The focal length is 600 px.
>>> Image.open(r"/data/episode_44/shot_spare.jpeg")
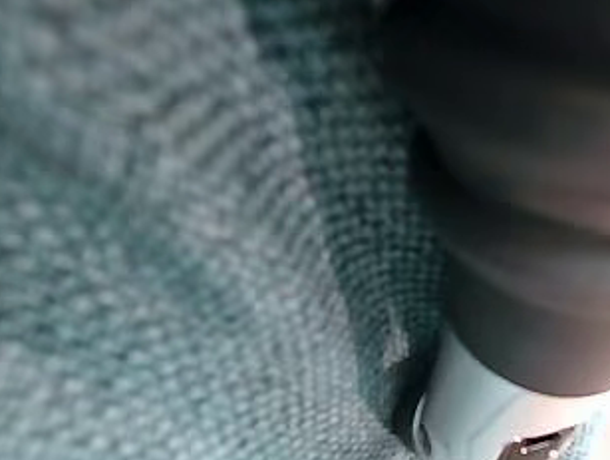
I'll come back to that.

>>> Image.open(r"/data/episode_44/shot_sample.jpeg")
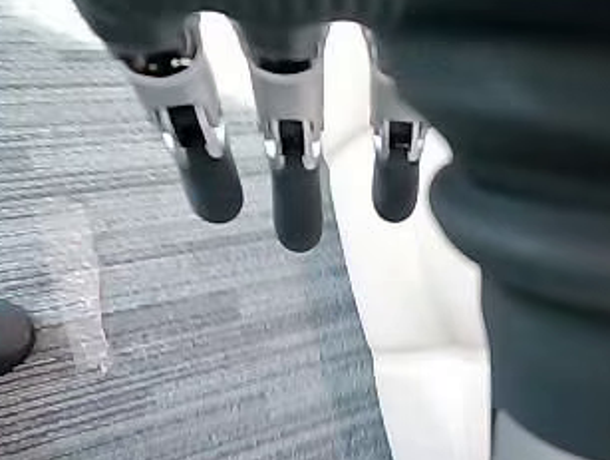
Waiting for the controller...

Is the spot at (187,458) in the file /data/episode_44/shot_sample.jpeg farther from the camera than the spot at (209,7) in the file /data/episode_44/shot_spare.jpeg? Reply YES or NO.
YES
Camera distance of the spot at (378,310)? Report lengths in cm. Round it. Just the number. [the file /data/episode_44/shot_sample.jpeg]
56
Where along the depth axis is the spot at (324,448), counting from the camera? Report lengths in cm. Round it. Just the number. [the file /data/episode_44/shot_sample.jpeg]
60
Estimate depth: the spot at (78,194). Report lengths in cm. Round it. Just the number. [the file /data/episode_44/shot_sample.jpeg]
59
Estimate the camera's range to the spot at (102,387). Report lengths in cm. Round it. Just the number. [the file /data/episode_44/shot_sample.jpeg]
56
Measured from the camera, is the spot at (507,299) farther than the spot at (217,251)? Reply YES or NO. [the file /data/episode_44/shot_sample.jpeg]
NO
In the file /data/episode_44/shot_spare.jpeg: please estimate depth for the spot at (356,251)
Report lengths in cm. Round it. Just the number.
8
